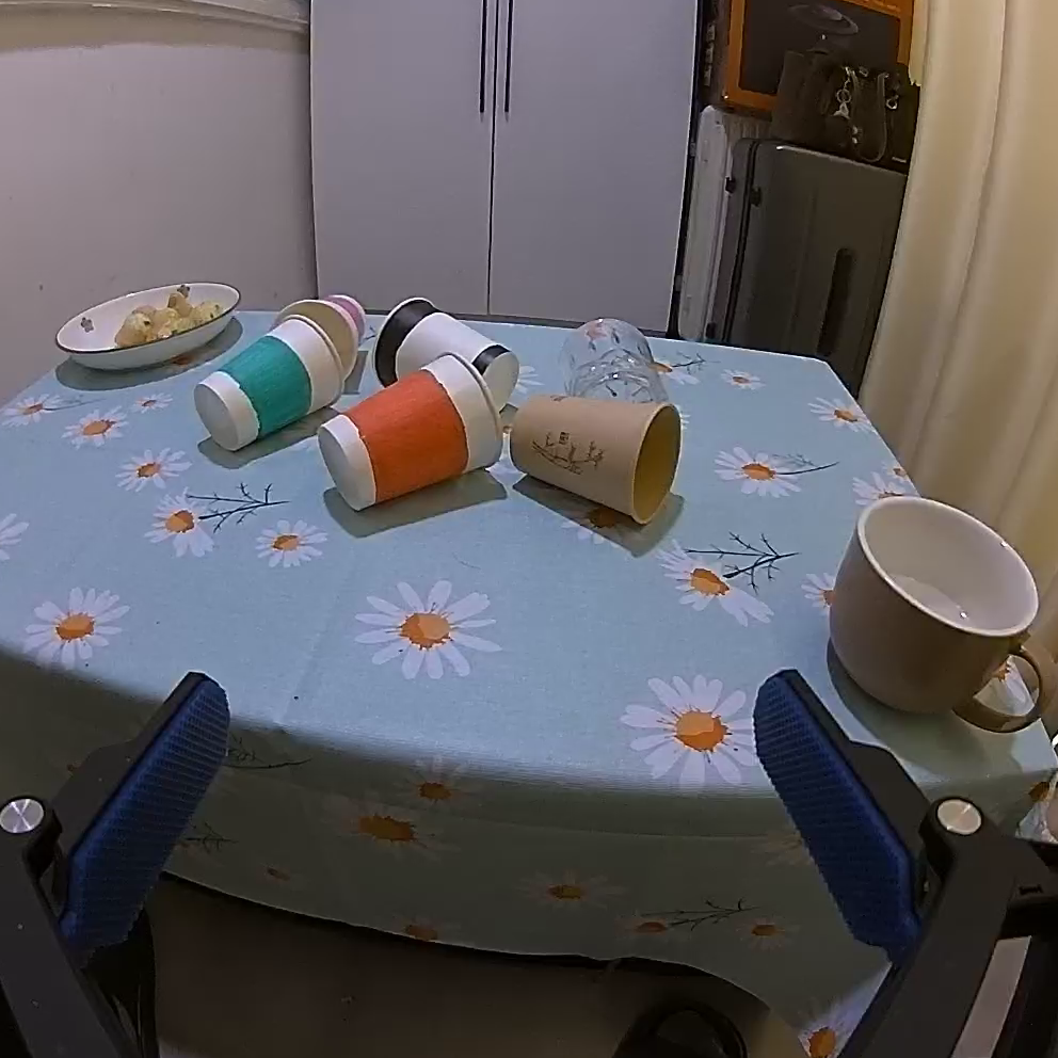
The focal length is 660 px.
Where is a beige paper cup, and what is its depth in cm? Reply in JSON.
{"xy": [610, 453], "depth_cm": 35.0}
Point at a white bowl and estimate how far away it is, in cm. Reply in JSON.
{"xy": [95, 352], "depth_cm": 52.5}
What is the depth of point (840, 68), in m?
0.916
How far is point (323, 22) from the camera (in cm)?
137.2
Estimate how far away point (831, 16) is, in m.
0.966
